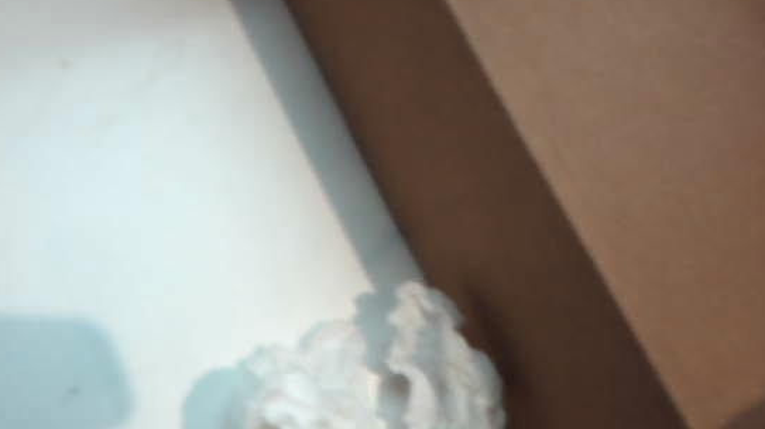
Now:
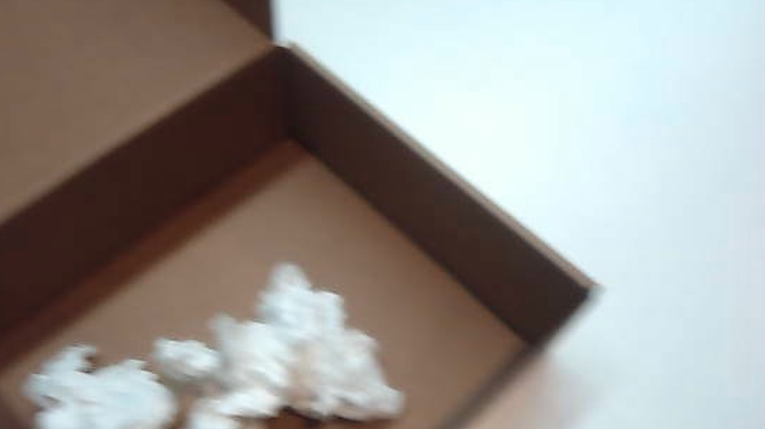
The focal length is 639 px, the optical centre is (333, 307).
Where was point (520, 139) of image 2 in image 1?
out of view
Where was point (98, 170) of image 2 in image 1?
out of view
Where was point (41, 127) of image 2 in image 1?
out of view
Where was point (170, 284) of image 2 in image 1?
out of view
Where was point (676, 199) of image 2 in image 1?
out of view
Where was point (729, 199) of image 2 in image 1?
out of view
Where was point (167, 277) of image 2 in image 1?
out of view
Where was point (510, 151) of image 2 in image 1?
out of view
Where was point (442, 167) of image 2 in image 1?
out of view
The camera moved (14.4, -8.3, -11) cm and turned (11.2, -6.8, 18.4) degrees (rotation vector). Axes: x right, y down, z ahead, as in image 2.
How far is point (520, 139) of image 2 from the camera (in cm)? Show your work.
In image 1: out of view, so can't triangulate
Depth by eye ≈ 34.8 cm
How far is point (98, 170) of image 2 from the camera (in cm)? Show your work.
In image 1: out of view, so can't triangulate
Depth by eye ≈ 27.6 cm
